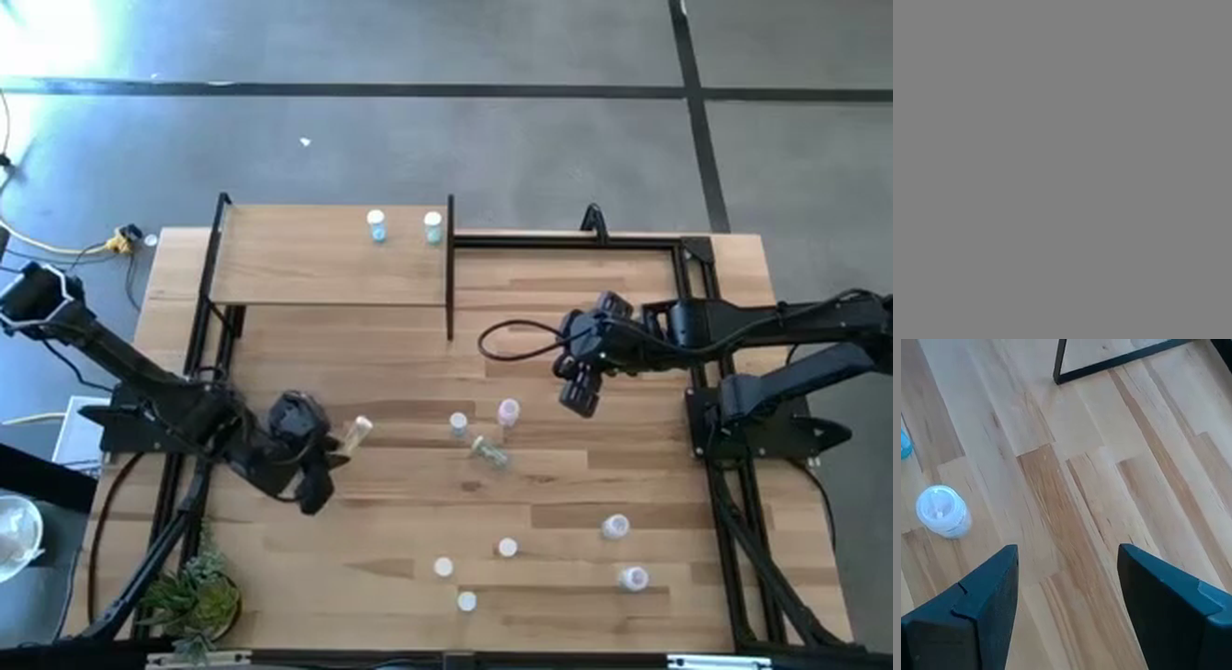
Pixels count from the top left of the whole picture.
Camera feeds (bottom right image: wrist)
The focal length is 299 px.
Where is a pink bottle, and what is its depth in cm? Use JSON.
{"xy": [943, 512], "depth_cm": 21.5}
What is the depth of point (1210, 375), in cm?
34.2
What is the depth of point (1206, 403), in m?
0.33
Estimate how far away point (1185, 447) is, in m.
0.32
